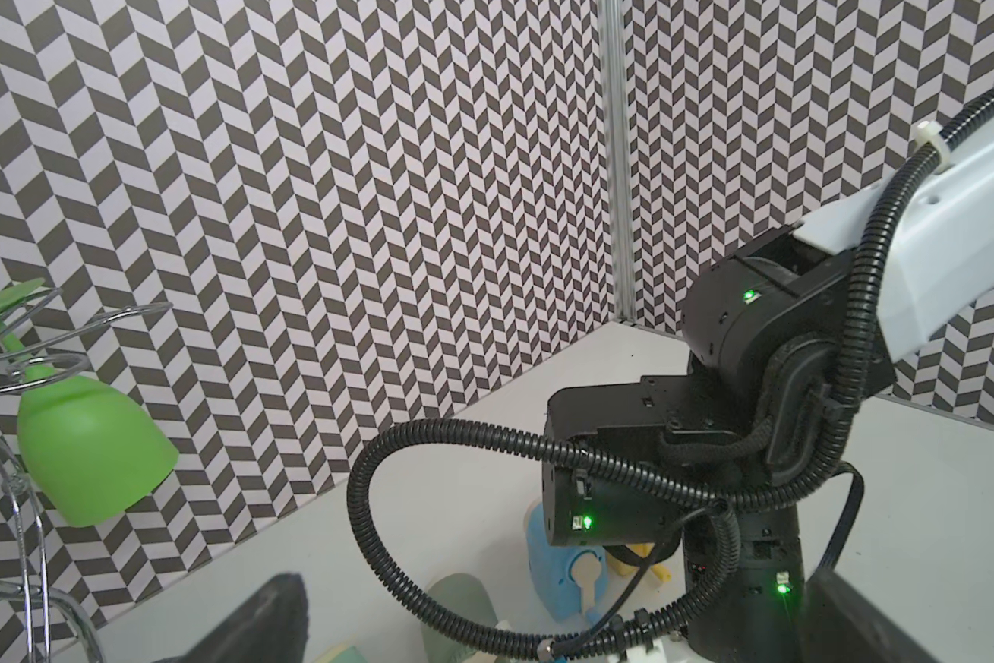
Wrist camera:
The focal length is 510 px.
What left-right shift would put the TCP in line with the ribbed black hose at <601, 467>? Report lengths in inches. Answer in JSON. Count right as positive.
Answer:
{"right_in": 1.2}
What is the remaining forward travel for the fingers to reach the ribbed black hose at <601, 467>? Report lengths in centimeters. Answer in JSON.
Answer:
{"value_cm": 10.4}
